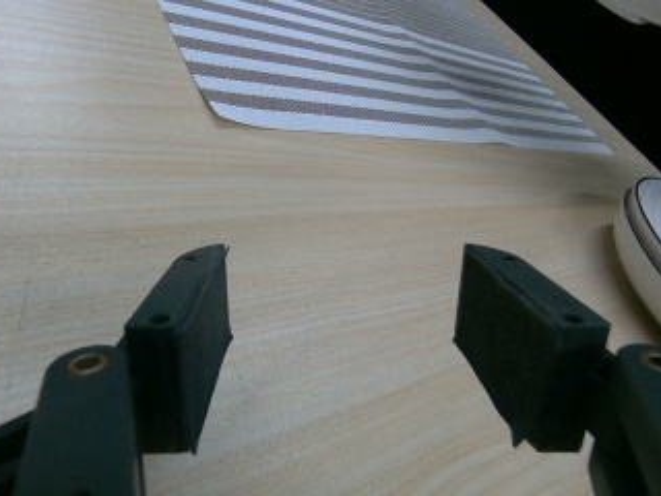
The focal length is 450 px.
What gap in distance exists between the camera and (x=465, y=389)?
0.586 ft

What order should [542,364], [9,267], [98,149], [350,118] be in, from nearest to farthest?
1. [542,364]
2. [9,267]
3. [98,149]
4. [350,118]

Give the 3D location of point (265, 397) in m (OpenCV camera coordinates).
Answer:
(-0.020, 0.046, 0.137)

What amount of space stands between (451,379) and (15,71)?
0.208 metres

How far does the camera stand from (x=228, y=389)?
0.133 meters

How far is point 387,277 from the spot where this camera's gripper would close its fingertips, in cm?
8.6

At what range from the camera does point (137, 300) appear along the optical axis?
0.136 metres

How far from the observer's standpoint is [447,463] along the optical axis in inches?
6.06

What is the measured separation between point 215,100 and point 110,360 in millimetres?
177

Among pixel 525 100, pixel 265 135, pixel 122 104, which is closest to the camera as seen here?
pixel 122 104

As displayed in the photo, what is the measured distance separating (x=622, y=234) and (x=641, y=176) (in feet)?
0.803

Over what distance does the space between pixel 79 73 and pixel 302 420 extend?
0.166m

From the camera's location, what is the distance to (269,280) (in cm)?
16.6

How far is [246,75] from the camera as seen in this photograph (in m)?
0.242

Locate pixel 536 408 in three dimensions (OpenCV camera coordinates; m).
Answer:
(0.034, 0.027, 0.076)

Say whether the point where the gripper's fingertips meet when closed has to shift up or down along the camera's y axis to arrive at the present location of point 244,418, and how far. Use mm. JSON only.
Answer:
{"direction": "down", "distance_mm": 42}

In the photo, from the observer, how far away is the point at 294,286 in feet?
0.556

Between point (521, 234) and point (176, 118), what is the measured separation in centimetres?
20.7

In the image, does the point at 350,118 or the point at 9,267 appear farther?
the point at 350,118

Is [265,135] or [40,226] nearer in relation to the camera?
[40,226]

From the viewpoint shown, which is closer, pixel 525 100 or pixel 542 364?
pixel 542 364

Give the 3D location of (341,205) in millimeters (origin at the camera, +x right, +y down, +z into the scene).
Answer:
(5, -20, 213)

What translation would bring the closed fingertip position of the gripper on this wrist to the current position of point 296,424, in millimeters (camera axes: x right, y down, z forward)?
(-15, 47, 23)

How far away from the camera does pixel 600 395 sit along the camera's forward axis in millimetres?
71

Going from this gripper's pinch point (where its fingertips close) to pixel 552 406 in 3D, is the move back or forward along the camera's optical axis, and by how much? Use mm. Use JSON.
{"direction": "back", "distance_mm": 39}

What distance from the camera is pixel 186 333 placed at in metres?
0.070

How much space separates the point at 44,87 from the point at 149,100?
40 mm
